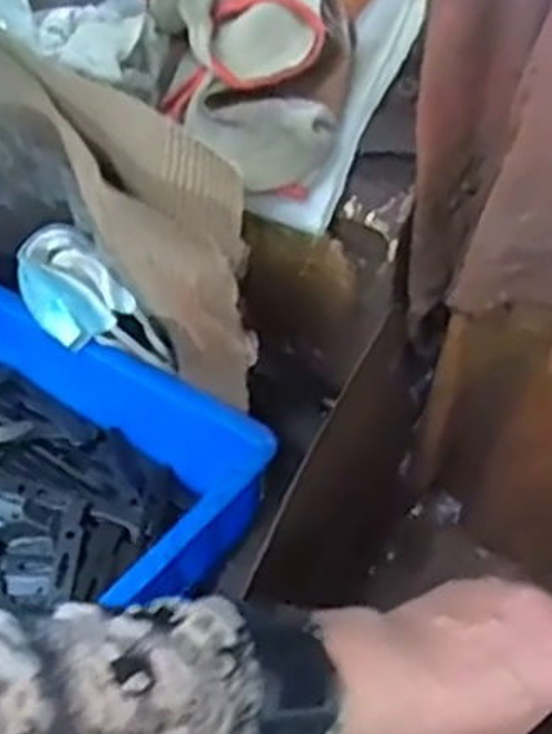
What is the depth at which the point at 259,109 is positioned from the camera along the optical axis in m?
0.527

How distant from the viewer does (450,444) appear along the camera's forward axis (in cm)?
64.0

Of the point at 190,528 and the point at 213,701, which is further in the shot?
the point at 190,528

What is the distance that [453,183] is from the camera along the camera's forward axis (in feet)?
1.751

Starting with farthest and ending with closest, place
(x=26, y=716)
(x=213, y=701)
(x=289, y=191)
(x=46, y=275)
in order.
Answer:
(x=46, y=275), (x=289, y=191), (x=213, y=701), (x=26, y=716)

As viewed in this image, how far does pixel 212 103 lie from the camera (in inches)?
20.88

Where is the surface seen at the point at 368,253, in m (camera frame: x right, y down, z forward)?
(0.051, -0.062, 0.557)

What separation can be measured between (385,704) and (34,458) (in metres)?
0.403

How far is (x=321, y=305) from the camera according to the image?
61.1cm

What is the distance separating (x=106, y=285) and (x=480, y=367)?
9.85 inches

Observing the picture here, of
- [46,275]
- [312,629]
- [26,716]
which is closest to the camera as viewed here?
[26,716]

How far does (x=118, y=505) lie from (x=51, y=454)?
2.80 inches

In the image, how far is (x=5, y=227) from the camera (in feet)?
2.188

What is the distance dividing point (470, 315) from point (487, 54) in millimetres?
126

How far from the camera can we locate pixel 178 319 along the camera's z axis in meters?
0.543

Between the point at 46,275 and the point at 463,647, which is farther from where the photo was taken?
the point at 46,275

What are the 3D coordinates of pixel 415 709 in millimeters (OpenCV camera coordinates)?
(55, 136, 384)

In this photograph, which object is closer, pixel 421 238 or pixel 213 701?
pixel 213 701

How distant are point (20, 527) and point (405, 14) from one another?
0.408 metres

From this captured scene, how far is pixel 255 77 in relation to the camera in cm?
52.1

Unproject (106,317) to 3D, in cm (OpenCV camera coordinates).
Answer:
(-11.1, -3.2, 64.7)

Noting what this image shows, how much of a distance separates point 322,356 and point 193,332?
117 millimetres

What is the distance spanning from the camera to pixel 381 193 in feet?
1.796
